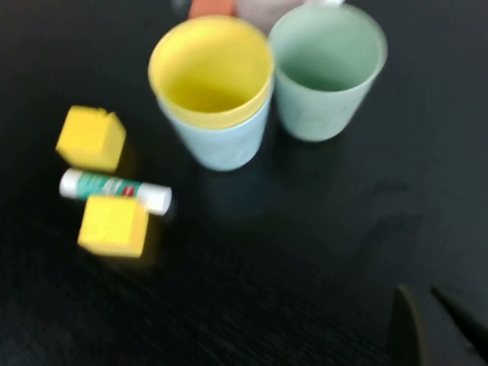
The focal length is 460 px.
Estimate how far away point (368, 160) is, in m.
0.374
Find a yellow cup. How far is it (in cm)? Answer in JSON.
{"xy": [210, 70], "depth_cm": 34.3}
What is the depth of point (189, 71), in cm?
33.5
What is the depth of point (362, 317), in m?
0.331
